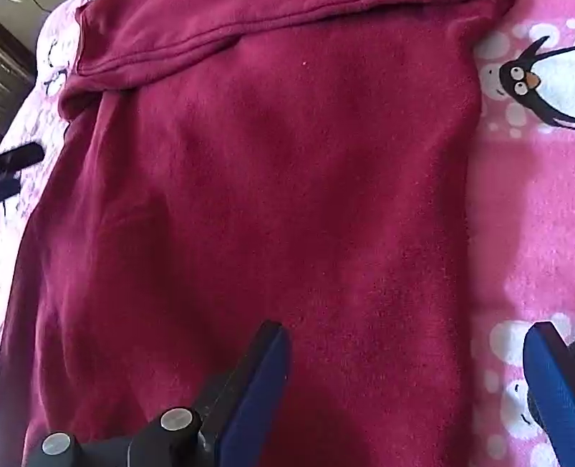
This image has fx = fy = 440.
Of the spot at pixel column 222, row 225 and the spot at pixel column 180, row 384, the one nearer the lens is the spot at pixel column 180, row 384.
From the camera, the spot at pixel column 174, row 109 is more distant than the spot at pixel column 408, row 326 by one hundred forty-three millimetres.
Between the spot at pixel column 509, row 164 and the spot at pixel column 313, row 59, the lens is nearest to the spot at pixel column 509, row 164.
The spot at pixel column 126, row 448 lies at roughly seventy-four millimetres from the camera.
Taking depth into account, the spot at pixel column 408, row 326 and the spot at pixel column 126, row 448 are one hundred two millimetres apart.
